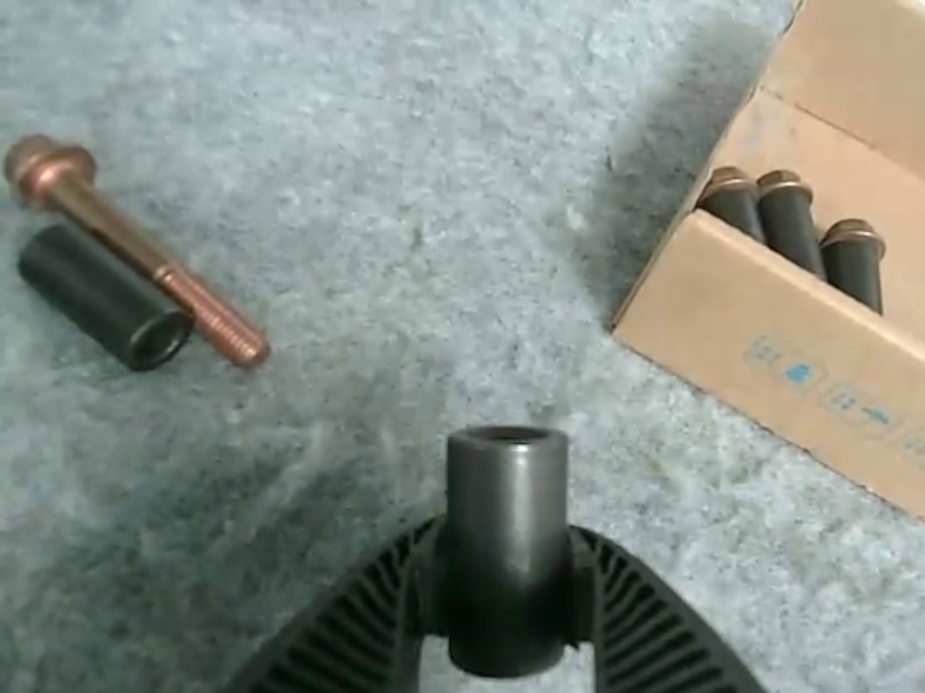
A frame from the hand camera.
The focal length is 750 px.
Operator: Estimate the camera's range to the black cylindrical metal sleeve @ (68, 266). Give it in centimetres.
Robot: Close to 16.2 cm.
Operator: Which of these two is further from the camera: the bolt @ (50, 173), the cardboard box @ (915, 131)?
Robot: The farther one is the cardboard box.
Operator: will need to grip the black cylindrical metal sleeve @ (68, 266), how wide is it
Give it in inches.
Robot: I'd say 0.6 in.
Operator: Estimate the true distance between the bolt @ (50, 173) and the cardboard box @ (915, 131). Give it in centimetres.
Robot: I get 27.5 cm.
